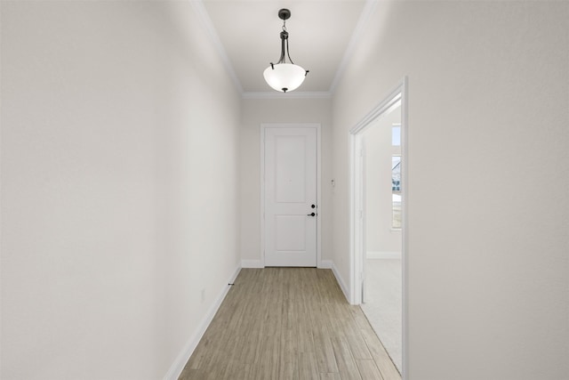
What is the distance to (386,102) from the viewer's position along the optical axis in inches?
79.7

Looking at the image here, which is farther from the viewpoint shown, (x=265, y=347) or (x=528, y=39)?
(x=265, y=347)

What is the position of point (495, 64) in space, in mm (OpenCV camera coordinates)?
(707, -420, 945)

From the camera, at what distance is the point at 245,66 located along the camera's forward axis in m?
3.49

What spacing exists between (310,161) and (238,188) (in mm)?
1213

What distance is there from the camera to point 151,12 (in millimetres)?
1581

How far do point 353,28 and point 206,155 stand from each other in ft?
6.00

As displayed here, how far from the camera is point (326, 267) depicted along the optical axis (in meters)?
4.49

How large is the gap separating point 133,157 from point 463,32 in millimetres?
1545

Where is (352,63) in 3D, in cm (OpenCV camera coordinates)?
(74, -137, 305)

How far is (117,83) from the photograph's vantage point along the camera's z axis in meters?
1.26

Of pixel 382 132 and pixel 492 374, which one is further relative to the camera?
pixel 382 132

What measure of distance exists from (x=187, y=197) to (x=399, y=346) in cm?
209

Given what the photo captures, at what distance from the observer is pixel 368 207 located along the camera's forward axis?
17.3 feet

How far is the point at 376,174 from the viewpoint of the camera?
208 inches

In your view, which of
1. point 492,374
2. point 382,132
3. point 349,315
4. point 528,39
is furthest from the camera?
point 382,132

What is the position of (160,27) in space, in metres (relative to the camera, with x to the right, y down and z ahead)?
(-0.75, -0.98, 1.70)

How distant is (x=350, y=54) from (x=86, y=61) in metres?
2.70

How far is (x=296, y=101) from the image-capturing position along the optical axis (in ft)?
14.7

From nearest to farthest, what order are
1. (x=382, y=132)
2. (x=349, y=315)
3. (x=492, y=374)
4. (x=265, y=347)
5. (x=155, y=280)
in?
(x=492, y=374), (x=155, y=280), (x=265, y=347), (x=349, y=315), (x=382, y=132)

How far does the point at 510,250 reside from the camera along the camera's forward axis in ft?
2.92

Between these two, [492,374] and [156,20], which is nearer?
[492,374]

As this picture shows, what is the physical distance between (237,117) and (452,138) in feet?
11.4
